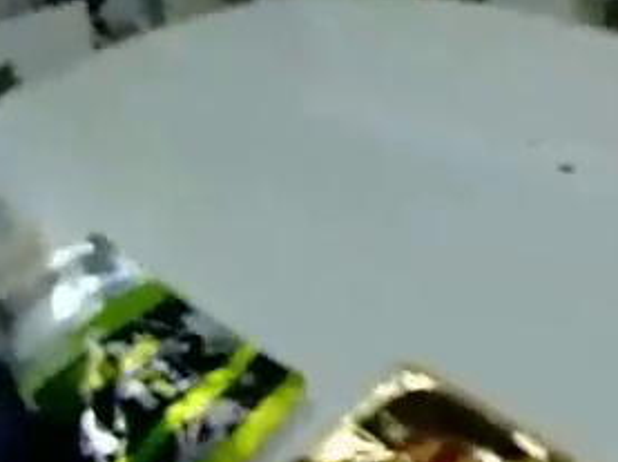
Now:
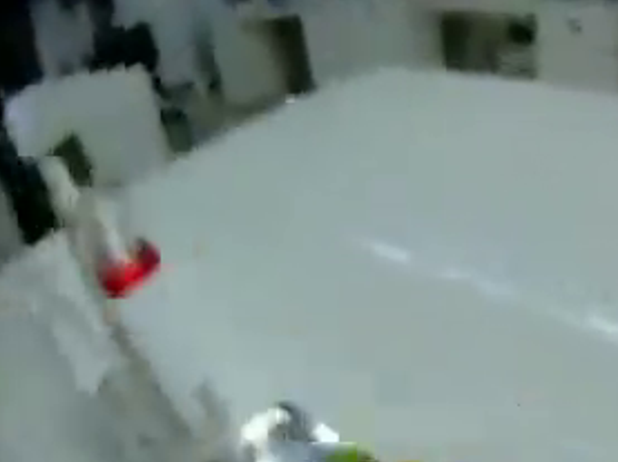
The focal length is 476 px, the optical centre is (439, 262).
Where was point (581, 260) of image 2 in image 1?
[368, 243]
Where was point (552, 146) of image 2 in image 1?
[406, 110]
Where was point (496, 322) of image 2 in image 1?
[235, 312]
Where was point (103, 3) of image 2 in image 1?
out of view
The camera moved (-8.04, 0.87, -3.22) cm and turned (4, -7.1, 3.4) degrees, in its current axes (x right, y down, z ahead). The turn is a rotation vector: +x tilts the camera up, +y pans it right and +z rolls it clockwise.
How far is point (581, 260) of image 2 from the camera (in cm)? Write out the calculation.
In image 1: (368, 243)
Lens distortion: small
With the camera's turn undone = (368, 243) rotated by (-4, 7.1, -3.4) degrees = (427, 279)
Shift in x = 427 - 581 = -154 px
Pixels from centre = 427 - 439 = -12 px
Depth = (focal length * move right - pixels from centre * move ahead) / shift = (476 * (-8.04) - (-12) * (-3.22)) / (-154) = (-3827.04 - 38.64) / (-154) = -3865.68 / (-154) = 25.1 cm
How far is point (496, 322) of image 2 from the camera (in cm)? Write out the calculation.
In image 1: (235, 312)
Lens distortion: too large to triangulate
Estimated depth: about 20.9 cm
